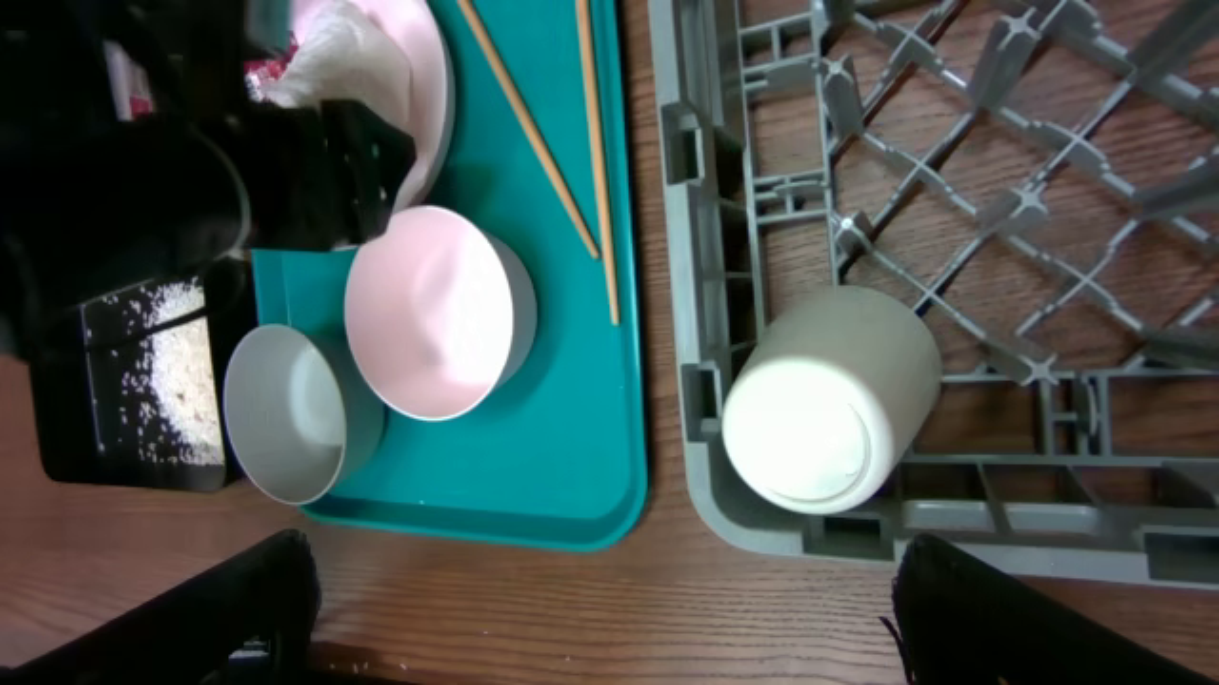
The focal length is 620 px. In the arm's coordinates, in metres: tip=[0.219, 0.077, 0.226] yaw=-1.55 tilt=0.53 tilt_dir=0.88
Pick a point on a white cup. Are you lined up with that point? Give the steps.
White cup: pixel (835, 389)
Where the gripper would land: (754, 415)
Error right in the picture ~ 0.024 m
Error up in the picture ~ 0.010 m
Picture right, in the arm's axes = (cos(yaw), sin(yaw)) = (cos(-1.55), sin(-1.55)) = (0.021, -1.000)
Picture up, in the arm's axes = (-sin(yaw), cos(yaw)) = (1.000, 0.021)
Move = error right * picture right + error up * picture up = 0.024 * (0.021, -1.000) + 0.010 * (1.000, 0.021) = (0.011, -0.024) m
Goal = tip + move = (0.219, 0.077) + (0.011, -0.024) = (0.230, 0.053) m
Distance to move = sqrt(0.011**2 + (-0.024)**2) = 0.026 m
Lined up (within 0.02 m)? 0.026 >= 0.02, so no
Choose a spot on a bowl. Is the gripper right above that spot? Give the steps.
Bowl: pixel (442, 303)
Where the gripper would land: (754, 415)
Error right in the picture ~ -0.214 m
Error up in the picture ~ 0.029 m
Picture right, in the arm's axes = (cos(yaw), sin(yaw)) = (cos(-1.55), sin(-1.55)) = (0.021, -1.000)
Picture up, in the arm's axes = (-sin(yaw), cos(yaw)) = (1.000, 0.021)
Move = error right * picture right + error up * picture up = -0.214 * (0.021, -1.000) + 0.029 * (1.000, 0.021) = (0.025, 0.215) m
Goal = tip + move = (0.219, 0.077) + (0.025, 0.215) = (0.244, 0.292) m
Distance to move = sqrt(0.025**2 + 0.215**2) = 0.216 m
Lined up (within 0.02 m)? 0.216 >= 0.02, so no
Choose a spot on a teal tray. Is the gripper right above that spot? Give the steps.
Teal tray: pixel (522, 474)
Where the gripper would land: (754, 415)
Error right in the picture ~ -0.162 m
Error up in the picture ~ -0.076 m
Picture right, in the arm's axes = (cos(yaw), sin(yaw)) = (cos(-1.55), sin(-1.55)) = (0.021, -1.000)
Picture up, in the arm's axes = (-sin(yaw), cos(yaw)) = (1.000, 0.021)
Move = error right * picture right + error up * picture up = -0.162 * (0.021, -1.000) + (-0.076) * (1.000, 0.021) = (-0.079, 0.160) m
Goal = tip + move = (0.219, 0.077) + (-0.079, 0.160) = (0.140, 0.237) m
Distance to move = sqrt((-0.079)**2 + 0.160**2) = 0.178 m
Lined up (within 0.02 m)? 0.178 >= 0.02, so no
